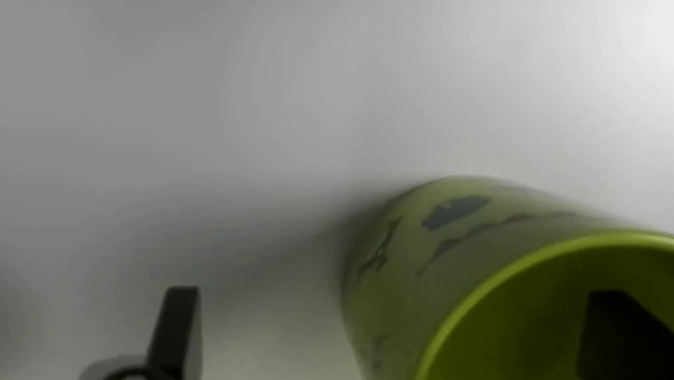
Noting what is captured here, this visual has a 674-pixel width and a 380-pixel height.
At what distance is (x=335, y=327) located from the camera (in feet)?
0.792

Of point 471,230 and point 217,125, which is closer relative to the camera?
point 471,230

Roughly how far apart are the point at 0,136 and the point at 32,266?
4.3cm

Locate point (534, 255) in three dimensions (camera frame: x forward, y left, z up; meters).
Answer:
(0.153, -0.041, -0.014)

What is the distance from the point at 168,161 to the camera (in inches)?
8.85

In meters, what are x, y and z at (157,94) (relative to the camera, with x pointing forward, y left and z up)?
(0.221, 0.056, 0.030)

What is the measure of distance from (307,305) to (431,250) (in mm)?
70

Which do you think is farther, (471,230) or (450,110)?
(450,110)

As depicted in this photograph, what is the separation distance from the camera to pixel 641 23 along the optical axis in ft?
0.776

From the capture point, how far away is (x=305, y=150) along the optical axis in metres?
0.230

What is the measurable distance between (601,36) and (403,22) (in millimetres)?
62

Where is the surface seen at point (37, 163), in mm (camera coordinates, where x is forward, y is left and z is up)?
(220, 96, 8)

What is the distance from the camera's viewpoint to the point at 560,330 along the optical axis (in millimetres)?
243

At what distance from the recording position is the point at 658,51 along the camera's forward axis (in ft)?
0.783

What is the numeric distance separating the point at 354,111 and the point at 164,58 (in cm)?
6.2

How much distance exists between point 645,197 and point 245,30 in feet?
0.465

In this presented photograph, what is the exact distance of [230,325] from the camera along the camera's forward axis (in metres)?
0.237

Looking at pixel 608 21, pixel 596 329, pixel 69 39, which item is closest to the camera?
pixel 596 329

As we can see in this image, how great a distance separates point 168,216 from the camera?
22.8cm

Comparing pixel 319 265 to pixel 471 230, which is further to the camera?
pixel 319 265

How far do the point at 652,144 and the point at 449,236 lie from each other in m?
0.099

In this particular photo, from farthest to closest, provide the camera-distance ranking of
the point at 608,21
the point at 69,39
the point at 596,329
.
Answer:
the point at 608,21
the point at 69,39
the point at 596,329

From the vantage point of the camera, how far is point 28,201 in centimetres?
22.1
